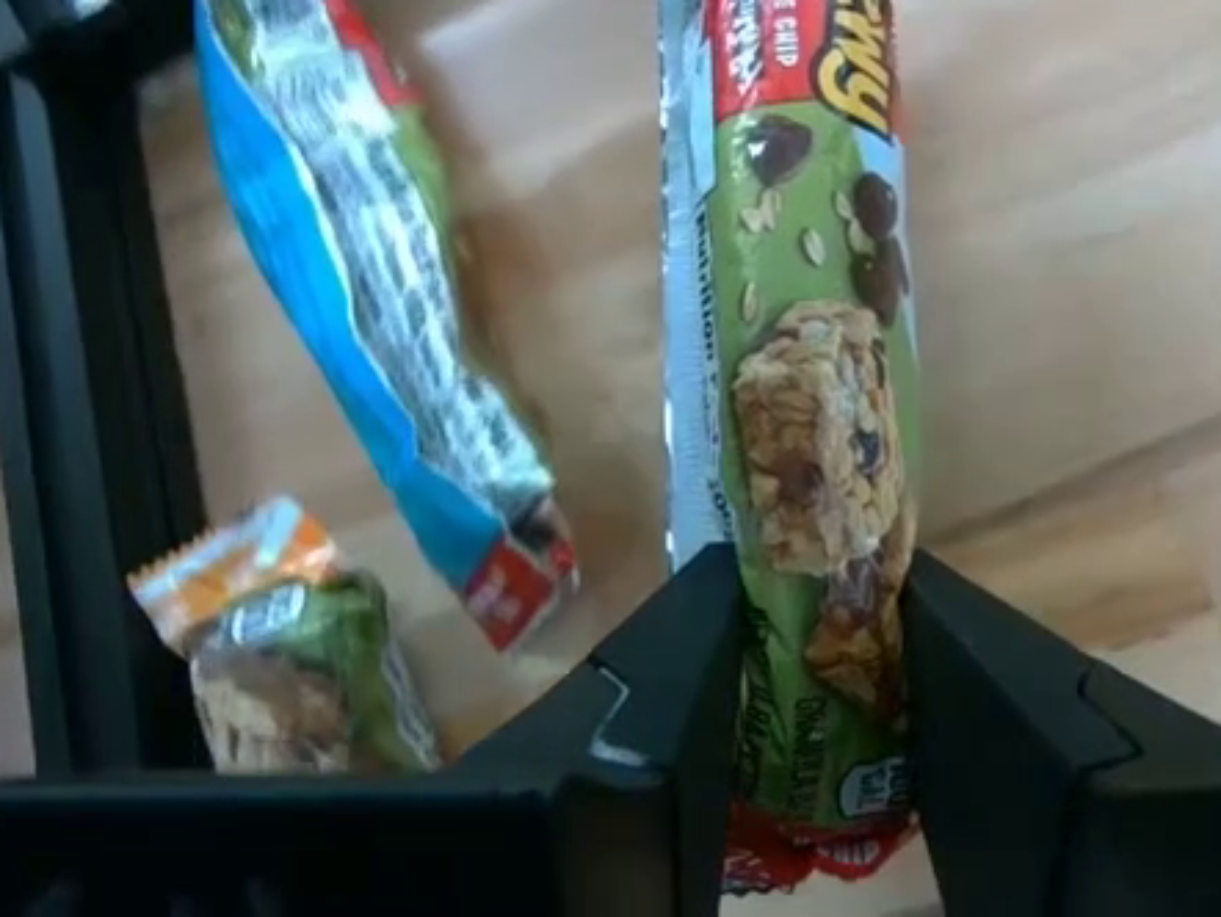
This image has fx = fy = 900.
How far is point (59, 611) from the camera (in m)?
0.140
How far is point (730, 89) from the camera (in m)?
0.103
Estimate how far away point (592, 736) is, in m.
0.062
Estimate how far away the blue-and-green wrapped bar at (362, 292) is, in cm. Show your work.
Real span: about 2.7 cm
Opposite edges: (293, 322), (453, 254)
Apparent span = sqrt((453 - 293)^2 + (322 - 254)^2) = 174 px
Distance from the camera = focal length * real span / apparent span = 900 * 2.7 / 174 = 14.0 cm
